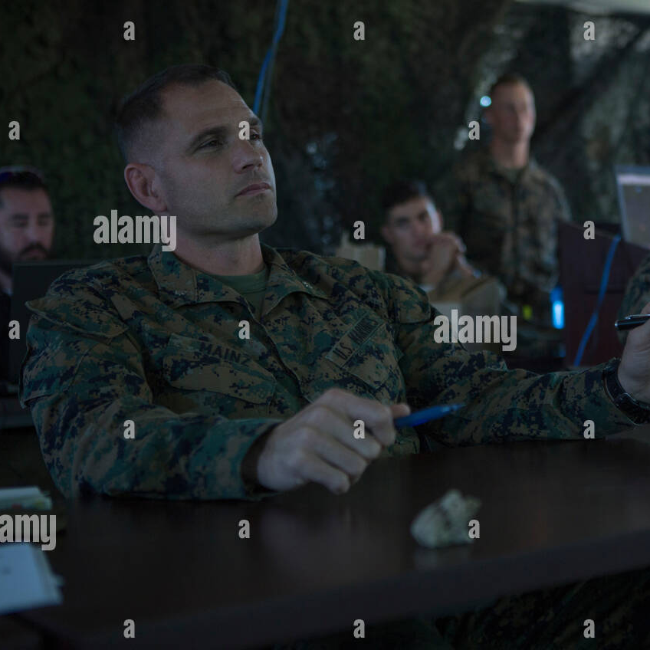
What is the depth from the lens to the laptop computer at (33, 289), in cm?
221.7
